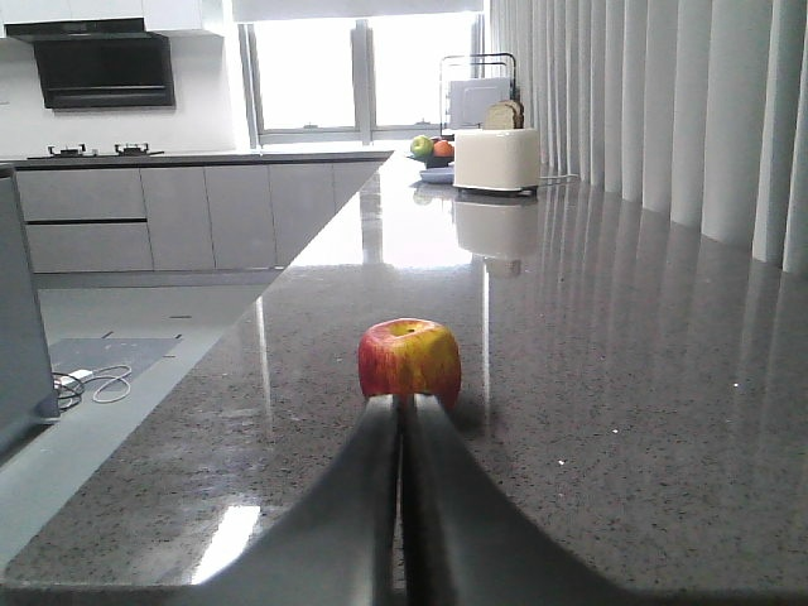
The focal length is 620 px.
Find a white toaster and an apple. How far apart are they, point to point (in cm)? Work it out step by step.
White toaster: at (498, 158), depth ≈ 159.5 cm
Apple: at (410, 359), depth ≈ 41.4 cm
Difference in the image plane ≈ 43.7 cm
Depth difference = 159.5 - 41.4 = 118.1 cm
Distance = sqrt(difference in the image plane^2 + depth difference^2) = sqrt(43.7^2 + 118.1^2) = 125.9 cm
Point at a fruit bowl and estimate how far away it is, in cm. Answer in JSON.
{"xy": [431, 150], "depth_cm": 241.1}
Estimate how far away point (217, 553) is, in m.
0.313
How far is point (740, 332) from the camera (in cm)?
59.8
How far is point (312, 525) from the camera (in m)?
0.077
